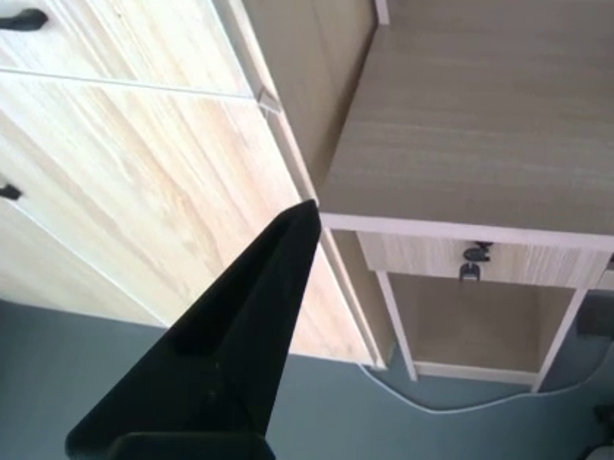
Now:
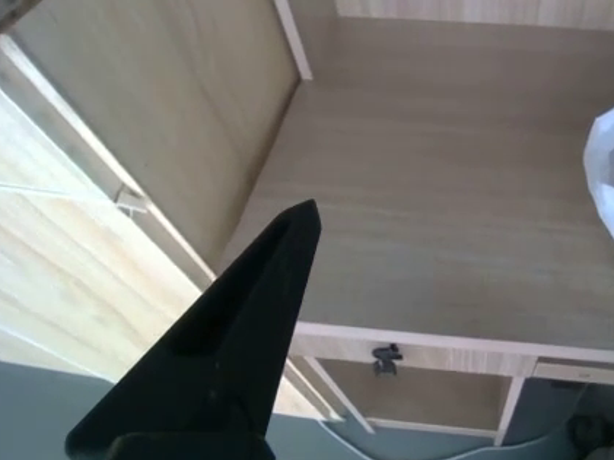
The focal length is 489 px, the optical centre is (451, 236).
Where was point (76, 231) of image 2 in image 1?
[208, 137]
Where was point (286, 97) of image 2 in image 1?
[366, 40]
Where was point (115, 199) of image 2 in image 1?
[258, 99]
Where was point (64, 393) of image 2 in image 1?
[119, 346]
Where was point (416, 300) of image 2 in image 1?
[507, 202]
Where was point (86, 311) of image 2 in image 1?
[179, 237]
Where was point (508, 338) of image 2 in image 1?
[591, 231]
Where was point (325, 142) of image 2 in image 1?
[408, 75]
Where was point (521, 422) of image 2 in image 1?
[556, 371]
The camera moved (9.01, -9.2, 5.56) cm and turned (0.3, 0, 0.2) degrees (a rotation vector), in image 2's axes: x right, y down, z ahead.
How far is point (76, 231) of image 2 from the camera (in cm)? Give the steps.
In image 1: (208, 137)
Lens distortion: small
Without the rotation = (208, 137) rotated by (-0.3, 0, -0.2) degrees = (208, 141)
Disparity in x = 208 - 76 = 132 px
Pixels from centre = 208 - 451 = -243 px
Depth = (focal length · move right - pixels from centre · move ahead) / disparity = (489 · 9.01 - (-243) · 5.56) / 132 = (4405.89 - (-1351.08)) / 132 = 5756.97 / 132 = 43.6 cm
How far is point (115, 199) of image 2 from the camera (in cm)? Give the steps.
In image 1: (258, 99)
Lens distortion: small
Without the rotation = (258, 99) rotated by (-0.3, 0, -0.2) degrees = (258, 102)
Disparity in x = 258 - 115 = 143 px
Pixels from centre = 258 - 451 = -193 px
Depth = (focal length · move right - pixels from centre · move ahead) / disparity = (489 · 9.01 - (-193) · 5.56) / 143 = (4405.89 - (-1073.08)) / 143 = 5478.97 / 143 = 38.3 cm
